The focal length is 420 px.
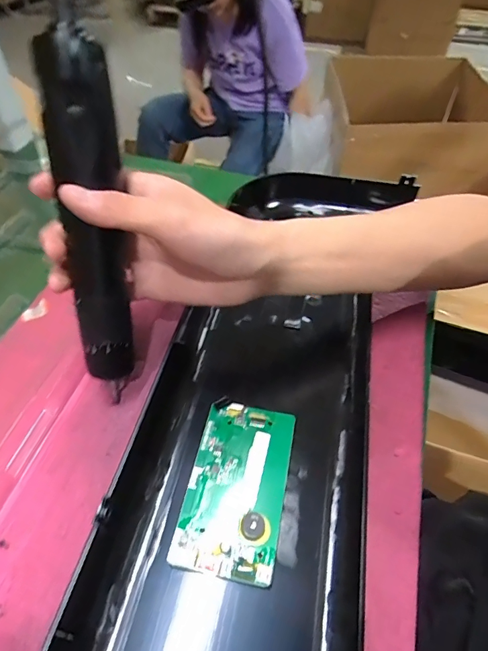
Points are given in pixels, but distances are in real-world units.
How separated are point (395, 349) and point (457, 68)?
61.48 inches

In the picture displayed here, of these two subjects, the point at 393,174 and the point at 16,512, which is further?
the point at 393,174

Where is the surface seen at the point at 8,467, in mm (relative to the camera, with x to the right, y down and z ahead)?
(-154, 94, 275)

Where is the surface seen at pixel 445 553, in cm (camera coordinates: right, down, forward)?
(19.3, 21.8, 39.4)

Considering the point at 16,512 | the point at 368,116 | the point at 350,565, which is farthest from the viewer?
the point at 368,116

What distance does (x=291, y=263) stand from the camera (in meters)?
0.269

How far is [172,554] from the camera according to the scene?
23.4cm

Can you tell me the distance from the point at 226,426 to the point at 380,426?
11.0 cm

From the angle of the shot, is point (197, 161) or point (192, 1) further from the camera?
point (197, 161)

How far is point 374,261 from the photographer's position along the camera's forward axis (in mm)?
295

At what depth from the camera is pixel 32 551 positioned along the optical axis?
24.6cm

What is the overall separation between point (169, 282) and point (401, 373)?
0.195 m

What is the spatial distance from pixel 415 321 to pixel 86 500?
29.4 cm

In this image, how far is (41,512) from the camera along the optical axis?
26.0 cm

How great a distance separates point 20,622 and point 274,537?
14.4cm

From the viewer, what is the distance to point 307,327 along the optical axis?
0.381 meters

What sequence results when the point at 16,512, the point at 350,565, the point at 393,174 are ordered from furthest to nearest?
the point at 393,174 > the point at 16,512 > the point at 350,565

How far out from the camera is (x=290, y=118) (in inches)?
49.80

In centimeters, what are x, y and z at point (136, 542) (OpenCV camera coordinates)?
(-6.3, 12.8, 24.5)

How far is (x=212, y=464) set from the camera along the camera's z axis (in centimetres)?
27.2

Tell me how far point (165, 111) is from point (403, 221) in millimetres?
1287

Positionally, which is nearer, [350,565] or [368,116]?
[350,565]

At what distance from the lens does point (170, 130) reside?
143.7 centimetres
